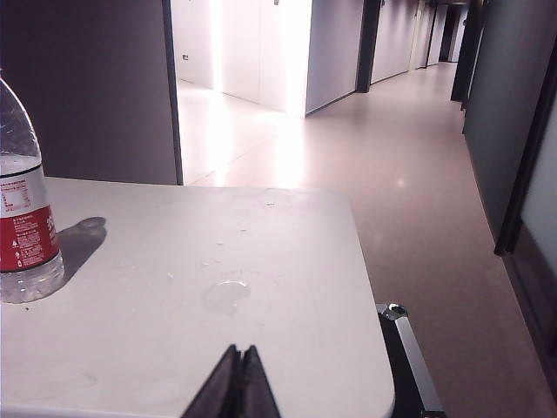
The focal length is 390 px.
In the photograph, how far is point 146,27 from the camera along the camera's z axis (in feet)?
6.569

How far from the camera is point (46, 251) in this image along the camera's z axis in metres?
0.376

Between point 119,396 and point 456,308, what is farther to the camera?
point 456,308

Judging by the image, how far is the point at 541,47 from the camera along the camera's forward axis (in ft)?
5.766

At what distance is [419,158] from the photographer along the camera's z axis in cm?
350.7

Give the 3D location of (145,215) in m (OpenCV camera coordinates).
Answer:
(-0.196, 0.011, 0.564)

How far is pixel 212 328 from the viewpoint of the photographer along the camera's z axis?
35.1 centimetres

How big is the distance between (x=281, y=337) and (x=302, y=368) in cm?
3.9

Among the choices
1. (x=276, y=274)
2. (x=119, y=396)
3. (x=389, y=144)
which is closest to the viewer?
(x=119, y=396)

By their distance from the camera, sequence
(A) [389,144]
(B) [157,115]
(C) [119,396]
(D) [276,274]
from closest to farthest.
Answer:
1. (C) [119,396]
2. (D) [276,274]
3. (B) [157,115]
4. (A) [389,144]

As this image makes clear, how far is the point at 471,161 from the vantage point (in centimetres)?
337.7

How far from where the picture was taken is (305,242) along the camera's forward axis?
1.655 feet

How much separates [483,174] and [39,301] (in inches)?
111.61

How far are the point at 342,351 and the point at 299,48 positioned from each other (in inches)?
184.65

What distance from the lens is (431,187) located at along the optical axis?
284.1 cm

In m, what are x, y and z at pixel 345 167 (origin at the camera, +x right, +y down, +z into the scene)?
(0.505, -0.324, 3.195)

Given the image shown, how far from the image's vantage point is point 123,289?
0.401 metres

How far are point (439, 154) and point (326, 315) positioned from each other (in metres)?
3.567

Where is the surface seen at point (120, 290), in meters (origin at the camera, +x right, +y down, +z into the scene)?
(-0.164, 0.083, 0.399)

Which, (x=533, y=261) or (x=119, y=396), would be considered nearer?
(x=119, y=396)

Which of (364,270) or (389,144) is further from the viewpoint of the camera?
(389,144)

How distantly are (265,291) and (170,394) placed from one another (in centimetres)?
14.3

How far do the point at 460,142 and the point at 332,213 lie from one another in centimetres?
390.2
